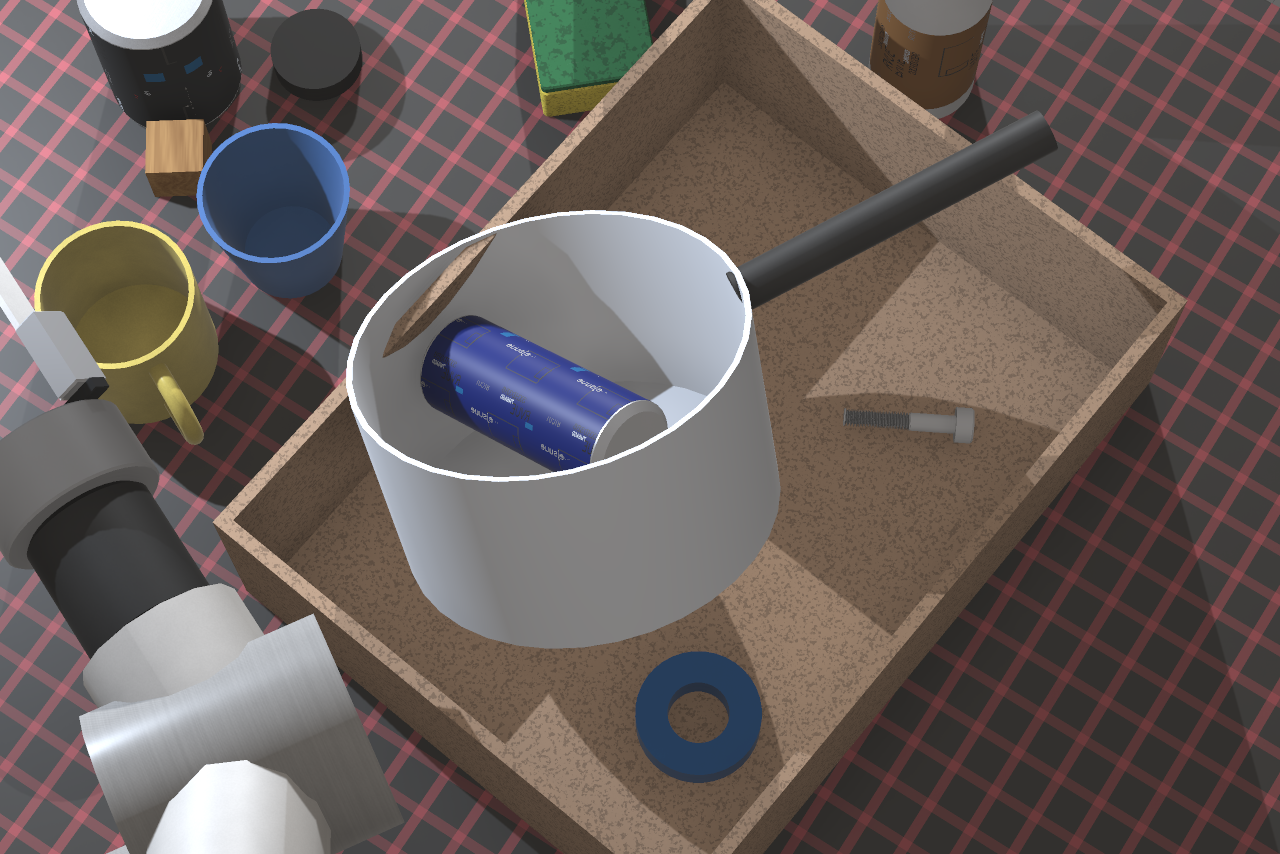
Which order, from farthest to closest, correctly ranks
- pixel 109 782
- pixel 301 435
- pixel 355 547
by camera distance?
1. pixel 355 547
2. pixel 301 435
3. pixel 109 782

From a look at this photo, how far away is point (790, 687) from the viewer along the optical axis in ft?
4.838

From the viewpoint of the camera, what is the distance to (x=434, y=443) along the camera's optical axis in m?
1.471

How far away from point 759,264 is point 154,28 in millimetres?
360

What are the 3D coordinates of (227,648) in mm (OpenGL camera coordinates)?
(-172, -92, -1174)

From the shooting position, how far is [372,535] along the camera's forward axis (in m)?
1.504

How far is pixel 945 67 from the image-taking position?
152.6cm

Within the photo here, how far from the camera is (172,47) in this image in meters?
1.493

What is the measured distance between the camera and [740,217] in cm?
156.5

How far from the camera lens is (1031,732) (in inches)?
57.82

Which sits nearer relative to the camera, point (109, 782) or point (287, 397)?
point (109, 782)

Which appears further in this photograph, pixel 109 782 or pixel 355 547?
pixel 355 547

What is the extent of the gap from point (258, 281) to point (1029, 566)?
443 mm

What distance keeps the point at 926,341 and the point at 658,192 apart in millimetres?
171

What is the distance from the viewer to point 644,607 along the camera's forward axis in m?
1.352

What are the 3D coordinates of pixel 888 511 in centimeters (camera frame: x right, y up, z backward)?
(13.3, -4.5, -150.7)

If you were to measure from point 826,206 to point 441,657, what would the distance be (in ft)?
1.088
